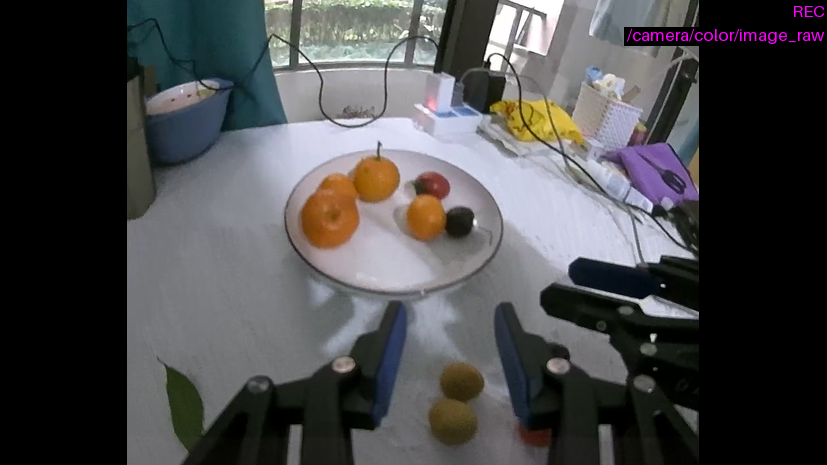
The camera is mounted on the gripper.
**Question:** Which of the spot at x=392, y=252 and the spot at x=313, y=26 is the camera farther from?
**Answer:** spot at x=313, y=26

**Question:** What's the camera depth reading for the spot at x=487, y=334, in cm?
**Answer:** 18.9

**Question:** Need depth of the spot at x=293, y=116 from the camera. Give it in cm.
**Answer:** 172.1

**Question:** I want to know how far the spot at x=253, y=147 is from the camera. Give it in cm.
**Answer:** 34.0

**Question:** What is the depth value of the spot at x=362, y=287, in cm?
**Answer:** 17.4

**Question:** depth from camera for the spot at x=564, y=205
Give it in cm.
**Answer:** 31.4

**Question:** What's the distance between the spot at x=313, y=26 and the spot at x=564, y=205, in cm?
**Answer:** 181.3

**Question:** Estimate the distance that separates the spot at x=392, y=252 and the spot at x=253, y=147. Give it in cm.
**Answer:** 26.2

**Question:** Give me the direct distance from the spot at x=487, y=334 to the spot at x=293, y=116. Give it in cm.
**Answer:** 194.3

